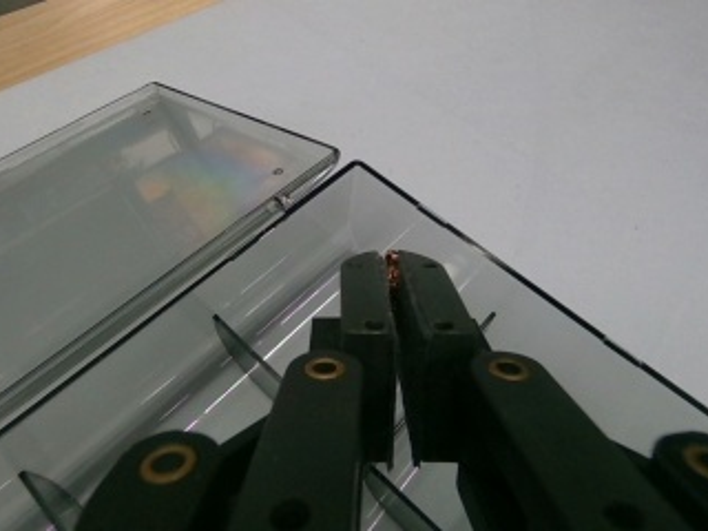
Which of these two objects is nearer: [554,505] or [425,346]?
[554,505]

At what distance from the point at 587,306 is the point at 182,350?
0.146m

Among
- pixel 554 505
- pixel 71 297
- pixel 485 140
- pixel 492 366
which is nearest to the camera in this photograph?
pixel 554 505

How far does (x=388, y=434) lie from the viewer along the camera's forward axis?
8.1 cm

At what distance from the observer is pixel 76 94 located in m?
0.216

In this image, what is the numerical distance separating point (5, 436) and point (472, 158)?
0.646ft

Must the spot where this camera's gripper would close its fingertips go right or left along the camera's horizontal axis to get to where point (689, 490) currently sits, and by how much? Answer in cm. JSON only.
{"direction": "right", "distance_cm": 3.1}

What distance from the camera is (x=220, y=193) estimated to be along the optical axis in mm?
193

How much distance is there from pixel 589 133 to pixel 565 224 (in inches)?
2.51

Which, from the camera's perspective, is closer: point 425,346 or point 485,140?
point 425,346

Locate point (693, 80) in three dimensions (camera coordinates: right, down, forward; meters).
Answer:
(0.189, -0.103, 0.272)

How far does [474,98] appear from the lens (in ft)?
0.799

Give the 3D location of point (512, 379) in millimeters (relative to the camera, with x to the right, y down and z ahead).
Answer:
(22, 16, 68)

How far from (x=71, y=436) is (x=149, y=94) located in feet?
0.514

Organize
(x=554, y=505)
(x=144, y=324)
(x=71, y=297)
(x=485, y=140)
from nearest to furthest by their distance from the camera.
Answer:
(x=554, y=505) < (x=144, y=324) < (x=71, y=297) < (x=485, y=140)

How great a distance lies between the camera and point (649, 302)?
187mm

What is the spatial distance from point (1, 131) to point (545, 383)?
0.234 meters

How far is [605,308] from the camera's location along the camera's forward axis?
0.183 metres

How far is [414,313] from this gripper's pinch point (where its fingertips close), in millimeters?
31

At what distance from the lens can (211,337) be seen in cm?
15.3

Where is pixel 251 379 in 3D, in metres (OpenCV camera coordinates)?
(-0.033, 0.036, 0.152)

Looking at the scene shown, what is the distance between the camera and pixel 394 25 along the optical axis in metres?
0.272

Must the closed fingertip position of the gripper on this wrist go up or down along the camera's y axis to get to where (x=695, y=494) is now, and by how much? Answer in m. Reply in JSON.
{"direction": "down", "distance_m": 0.017}

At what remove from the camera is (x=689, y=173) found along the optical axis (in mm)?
230

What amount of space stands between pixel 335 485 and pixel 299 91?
0.214m

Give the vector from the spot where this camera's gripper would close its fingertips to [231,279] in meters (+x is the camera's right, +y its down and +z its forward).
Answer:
(-0.043, -0.003, 0.028)

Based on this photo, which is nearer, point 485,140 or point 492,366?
point 492,366
